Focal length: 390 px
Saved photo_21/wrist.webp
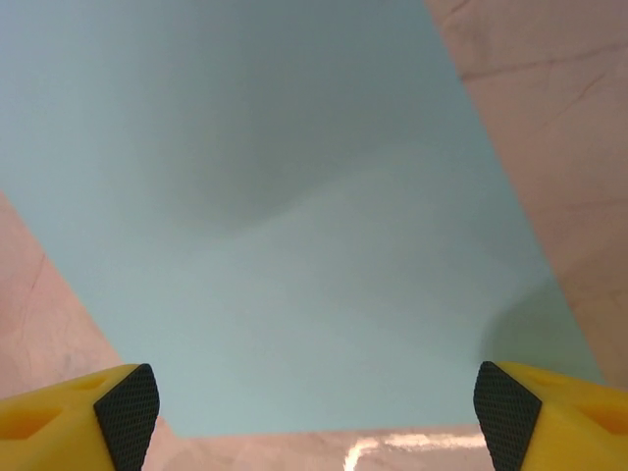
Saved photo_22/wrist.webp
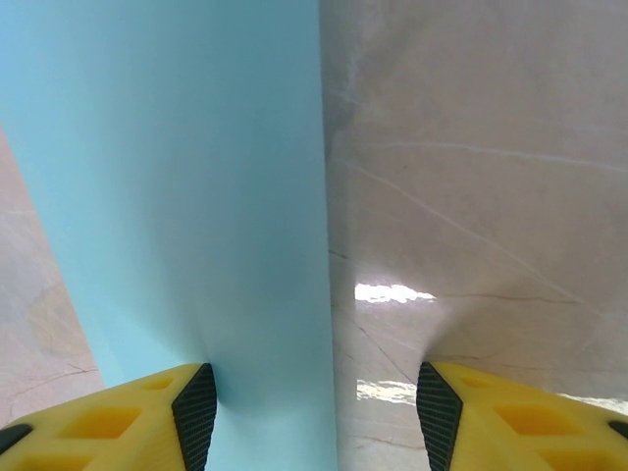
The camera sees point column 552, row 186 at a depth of sixty-six millimetres.
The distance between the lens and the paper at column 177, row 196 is eighty-nine millimetres.
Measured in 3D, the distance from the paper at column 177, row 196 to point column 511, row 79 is seventy-one millimetres.
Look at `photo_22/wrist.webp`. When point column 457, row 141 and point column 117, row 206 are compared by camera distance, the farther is point column 117, row 206.
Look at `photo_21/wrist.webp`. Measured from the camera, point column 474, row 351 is one hundred millimetres away.
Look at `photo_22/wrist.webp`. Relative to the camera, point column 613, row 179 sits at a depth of sixty-three millimetres.
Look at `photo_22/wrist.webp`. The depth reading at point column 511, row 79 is sixty-one millimetres.
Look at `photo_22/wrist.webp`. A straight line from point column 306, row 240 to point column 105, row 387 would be one hundred eleven millimetres long.
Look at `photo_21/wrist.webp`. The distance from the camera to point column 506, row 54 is seventy-one millimetres.
